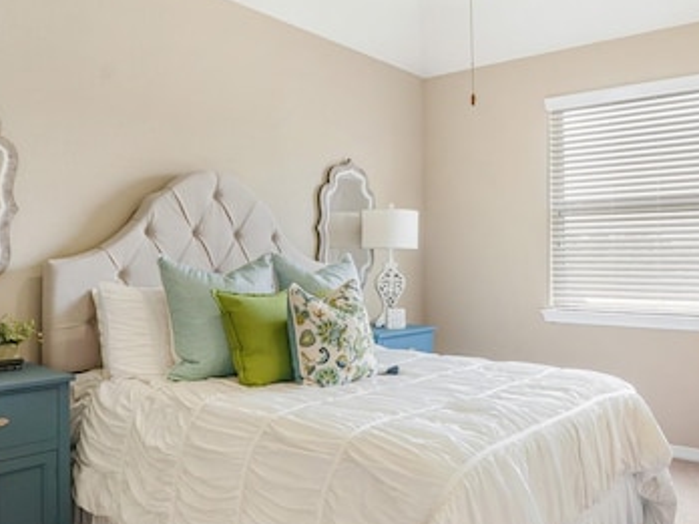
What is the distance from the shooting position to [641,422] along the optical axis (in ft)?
7.95

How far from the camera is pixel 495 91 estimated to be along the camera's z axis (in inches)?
182

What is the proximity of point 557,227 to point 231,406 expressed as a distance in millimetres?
2840

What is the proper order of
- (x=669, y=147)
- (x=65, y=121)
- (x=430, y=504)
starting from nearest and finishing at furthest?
(x=430, y=504) < (x=65, y=121) < (x=669, y=147)

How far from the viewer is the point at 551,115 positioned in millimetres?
4343

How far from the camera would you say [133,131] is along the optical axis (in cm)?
341

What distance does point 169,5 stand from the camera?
3561 millimetres

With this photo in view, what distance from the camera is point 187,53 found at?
3.64 meters

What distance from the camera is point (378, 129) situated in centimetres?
469

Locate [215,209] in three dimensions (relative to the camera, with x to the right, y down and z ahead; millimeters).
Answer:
(-676, -263, 3543)

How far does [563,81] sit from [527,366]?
7.50ft

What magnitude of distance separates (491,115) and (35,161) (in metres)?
2.91

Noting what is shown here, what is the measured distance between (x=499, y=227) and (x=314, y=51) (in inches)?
67.1

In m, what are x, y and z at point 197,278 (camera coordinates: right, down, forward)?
(-0.63, 0.08, 2.91)

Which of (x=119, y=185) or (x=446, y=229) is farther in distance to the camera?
(x=446, y=229)

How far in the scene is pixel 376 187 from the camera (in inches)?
185

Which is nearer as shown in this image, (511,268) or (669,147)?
(669,147)

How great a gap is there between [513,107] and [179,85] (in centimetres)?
222

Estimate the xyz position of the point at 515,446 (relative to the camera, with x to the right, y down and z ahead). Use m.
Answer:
(0.49, 0.54, 1.84)

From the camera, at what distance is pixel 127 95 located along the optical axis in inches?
134

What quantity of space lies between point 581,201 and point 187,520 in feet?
10.4

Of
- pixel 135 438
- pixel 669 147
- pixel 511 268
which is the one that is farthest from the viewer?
pixel 511 268

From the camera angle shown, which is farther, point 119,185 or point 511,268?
point 511,268
